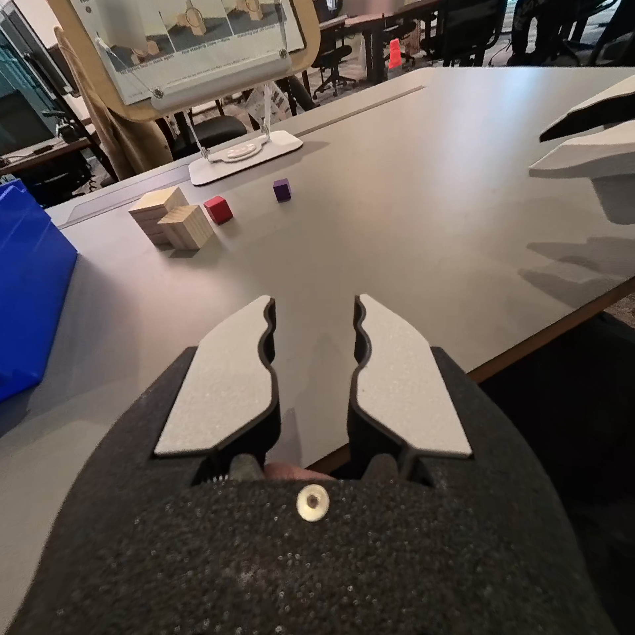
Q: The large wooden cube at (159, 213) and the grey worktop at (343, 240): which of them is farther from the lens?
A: The large wooden cube, by depth.
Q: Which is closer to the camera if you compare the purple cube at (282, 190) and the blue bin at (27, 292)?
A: The blue bin, by the look of it.
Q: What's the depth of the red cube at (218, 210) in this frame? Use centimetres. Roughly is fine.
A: Roughly 36 cm.
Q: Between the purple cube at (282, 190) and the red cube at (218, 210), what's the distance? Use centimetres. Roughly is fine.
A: About 9 cm apart.
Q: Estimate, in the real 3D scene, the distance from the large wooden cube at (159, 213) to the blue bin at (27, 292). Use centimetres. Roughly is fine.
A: Close to 16 cm.
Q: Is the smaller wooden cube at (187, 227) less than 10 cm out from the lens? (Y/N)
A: N
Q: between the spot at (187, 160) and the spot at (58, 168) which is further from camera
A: Farther: the spot at (58, 168)
